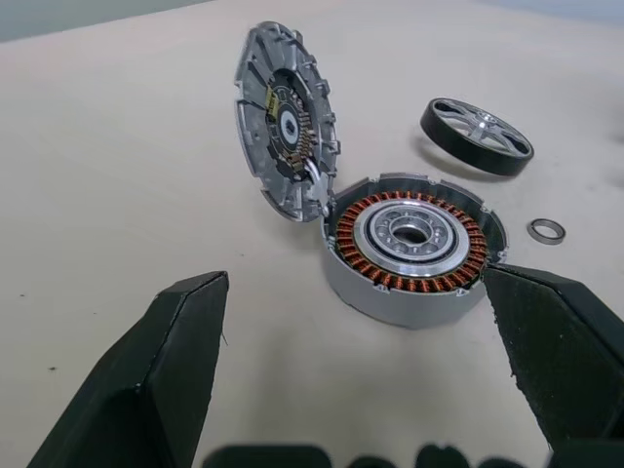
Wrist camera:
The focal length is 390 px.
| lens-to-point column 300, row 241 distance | 20.6cm |
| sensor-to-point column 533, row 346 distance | 8.0cm |
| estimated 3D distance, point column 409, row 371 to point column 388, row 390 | 1.3cm |
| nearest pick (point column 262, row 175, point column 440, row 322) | Point column 262, row 175 |
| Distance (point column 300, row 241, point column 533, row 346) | 13.8cm |
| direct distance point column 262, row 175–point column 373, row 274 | 6.3cm |
